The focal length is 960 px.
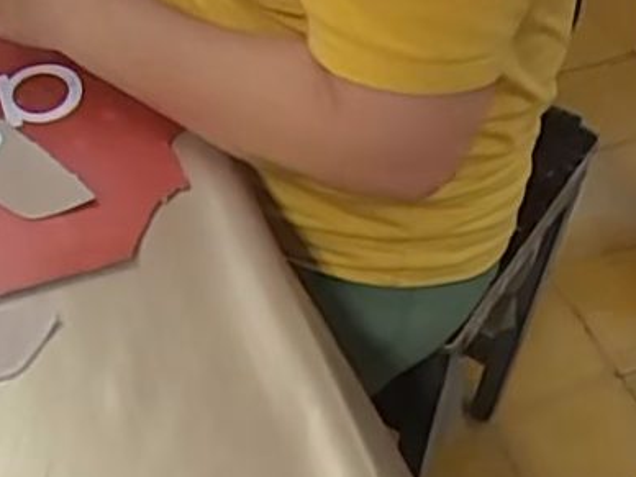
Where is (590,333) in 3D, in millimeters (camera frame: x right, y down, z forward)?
(382, 136, 1402)

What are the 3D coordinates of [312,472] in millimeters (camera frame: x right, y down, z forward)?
(-3, 111, 450)

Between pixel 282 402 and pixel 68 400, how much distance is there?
0.352 feet

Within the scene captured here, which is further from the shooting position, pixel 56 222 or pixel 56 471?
pixel 56 222

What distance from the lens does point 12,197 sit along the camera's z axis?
0.55m

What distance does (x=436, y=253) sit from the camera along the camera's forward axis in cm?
68.7

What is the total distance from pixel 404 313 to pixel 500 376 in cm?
57.1

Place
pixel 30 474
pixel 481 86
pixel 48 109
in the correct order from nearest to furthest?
pixel 30 474, pixel 481 86, pixel 48 109

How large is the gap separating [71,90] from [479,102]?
0.896 feet

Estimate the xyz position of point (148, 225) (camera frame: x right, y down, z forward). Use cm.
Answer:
(-9.7, -0.8, 54.1)

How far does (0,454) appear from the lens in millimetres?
442

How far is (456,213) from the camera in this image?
667 mm

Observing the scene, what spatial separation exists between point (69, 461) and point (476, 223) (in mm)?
354

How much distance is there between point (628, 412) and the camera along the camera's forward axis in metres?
1.29

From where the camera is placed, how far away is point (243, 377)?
1.581 feet

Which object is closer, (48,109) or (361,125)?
(361,125)

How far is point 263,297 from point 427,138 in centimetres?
11.8

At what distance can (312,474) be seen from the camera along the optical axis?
0.45 m

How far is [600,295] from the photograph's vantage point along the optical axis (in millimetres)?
1441

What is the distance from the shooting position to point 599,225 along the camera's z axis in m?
1.52

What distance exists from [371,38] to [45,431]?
0.801 feet

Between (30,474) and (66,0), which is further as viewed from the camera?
(66,0)

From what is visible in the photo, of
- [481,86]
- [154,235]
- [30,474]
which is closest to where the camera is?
[30,474]
